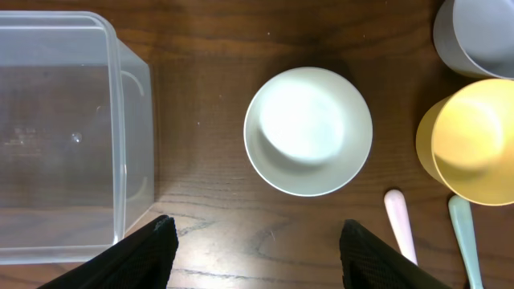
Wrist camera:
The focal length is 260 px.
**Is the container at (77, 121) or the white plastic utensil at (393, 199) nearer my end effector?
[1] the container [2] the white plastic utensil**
[2] the white plastic utensil

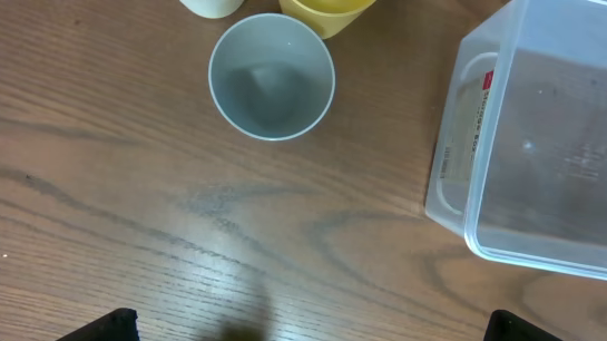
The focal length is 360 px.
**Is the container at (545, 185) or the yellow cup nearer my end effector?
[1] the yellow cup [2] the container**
[1] the yellow cup

